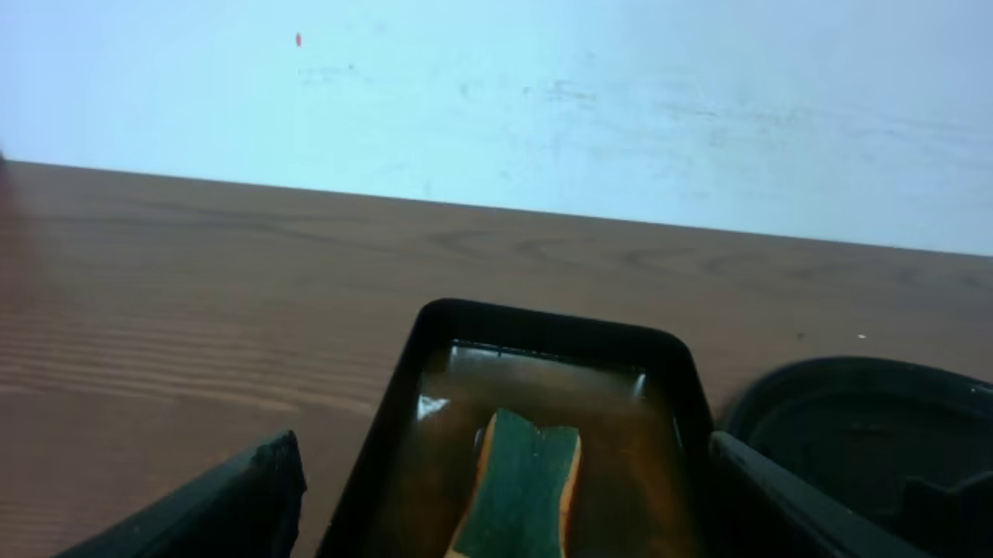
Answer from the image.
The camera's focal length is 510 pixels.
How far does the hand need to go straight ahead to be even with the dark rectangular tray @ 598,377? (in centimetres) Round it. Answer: 23cm
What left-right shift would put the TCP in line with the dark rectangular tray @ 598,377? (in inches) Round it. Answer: 3in to the right
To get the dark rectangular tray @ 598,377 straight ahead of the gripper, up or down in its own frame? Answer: down
